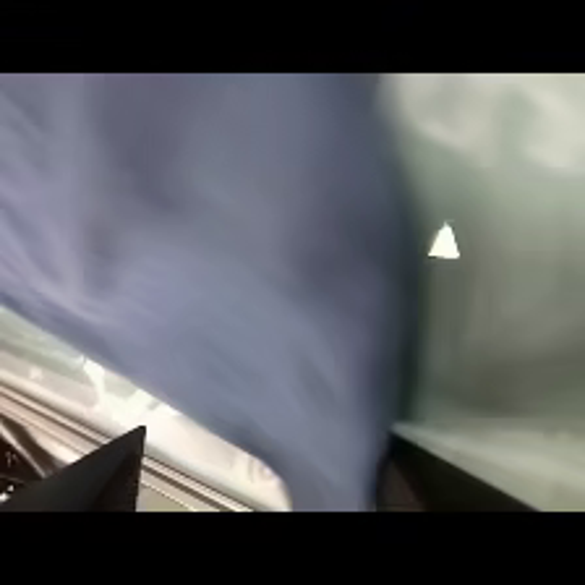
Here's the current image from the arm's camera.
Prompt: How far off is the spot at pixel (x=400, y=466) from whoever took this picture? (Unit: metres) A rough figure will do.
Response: 0.17 m or so.

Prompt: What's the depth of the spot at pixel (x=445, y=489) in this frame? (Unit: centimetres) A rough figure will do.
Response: Roughly 14 cm.

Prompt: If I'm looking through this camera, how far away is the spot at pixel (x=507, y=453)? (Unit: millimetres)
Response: It's about 160 mm away.

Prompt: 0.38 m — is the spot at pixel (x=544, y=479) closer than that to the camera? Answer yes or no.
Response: Yes

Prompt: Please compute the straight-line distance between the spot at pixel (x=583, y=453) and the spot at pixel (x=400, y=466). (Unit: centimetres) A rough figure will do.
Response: My estimate is 5 cm.

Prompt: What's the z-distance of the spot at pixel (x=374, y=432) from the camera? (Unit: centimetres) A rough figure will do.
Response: 19 cm.

